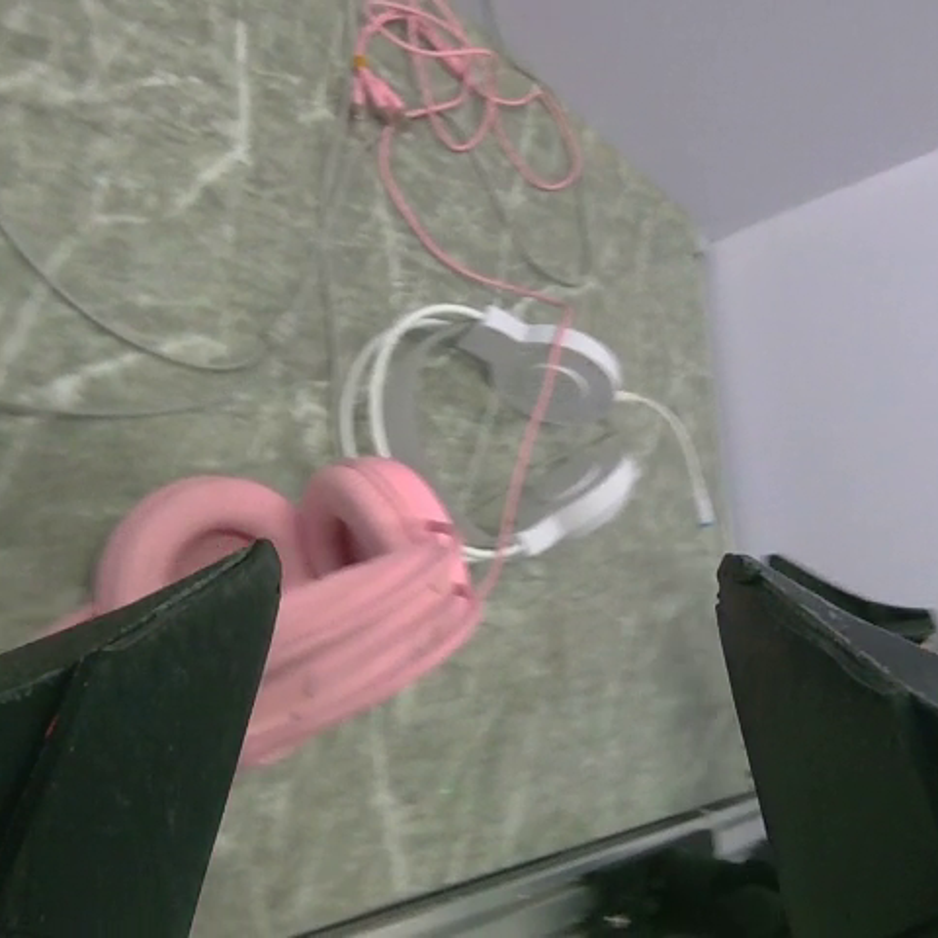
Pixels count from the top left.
Question: If a strip of tape covers one side edge of the picture far enough to hide the white headphones at (583, 493) but not the pink headphones at (380, 604), which edge is it on: right or left?
a) right
b) left
Answer: a

Question: With focus locked on the pink headphones at (380, 604), does the white headphones at (583, 493) sit in front of the focus or behind the focus?
a) in front of the focus
b) behind the focus
Answer: b

Question: After a horizontal mirror of the image, is the pink headphones at (380, 604) found to the right or left of the white headphones at (583, 493)?
a) right
b) left
Answer: a

